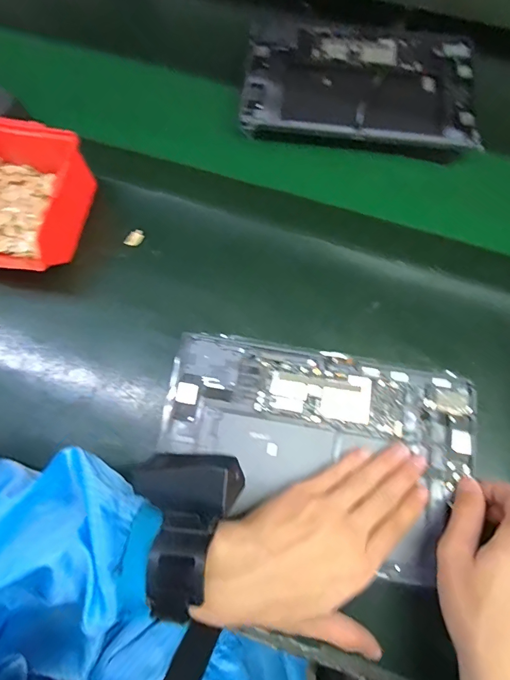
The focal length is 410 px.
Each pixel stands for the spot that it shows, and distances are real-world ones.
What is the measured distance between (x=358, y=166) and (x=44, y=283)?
36.7 centimetres

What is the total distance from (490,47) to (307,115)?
10.63 inches

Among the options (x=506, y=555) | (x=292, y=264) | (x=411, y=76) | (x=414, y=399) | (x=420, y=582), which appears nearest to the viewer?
(x=506, y=555)

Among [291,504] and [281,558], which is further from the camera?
[291,504]

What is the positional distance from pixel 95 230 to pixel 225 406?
0.233 metres

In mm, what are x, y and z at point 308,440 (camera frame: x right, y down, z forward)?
(45, 85, 343)

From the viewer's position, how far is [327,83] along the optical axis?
455 mm

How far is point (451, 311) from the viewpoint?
14.89 inches

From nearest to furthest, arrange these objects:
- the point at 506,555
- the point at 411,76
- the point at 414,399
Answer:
1. the point at 506,555
2. the point at 414,399
3. the point at 411,76

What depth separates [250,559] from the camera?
25.8cm

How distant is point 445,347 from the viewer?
382 mm

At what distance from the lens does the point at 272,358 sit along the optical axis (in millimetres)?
364

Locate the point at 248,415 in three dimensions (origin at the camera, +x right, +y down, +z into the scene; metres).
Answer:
(-0.006, 0.065, 0.350)

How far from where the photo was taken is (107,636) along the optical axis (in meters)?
0.367

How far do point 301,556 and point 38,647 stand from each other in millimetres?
298

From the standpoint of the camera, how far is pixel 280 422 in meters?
0.349

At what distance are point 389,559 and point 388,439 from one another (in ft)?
0.298

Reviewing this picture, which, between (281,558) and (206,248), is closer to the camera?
(281,558)

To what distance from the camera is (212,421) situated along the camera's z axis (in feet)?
1.146

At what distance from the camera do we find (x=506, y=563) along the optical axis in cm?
25.7

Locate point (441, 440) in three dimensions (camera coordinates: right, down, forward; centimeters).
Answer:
(15.8, 8.5, 34.6)

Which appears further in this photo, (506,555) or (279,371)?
(279,371)

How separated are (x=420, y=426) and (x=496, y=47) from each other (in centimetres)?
48.8
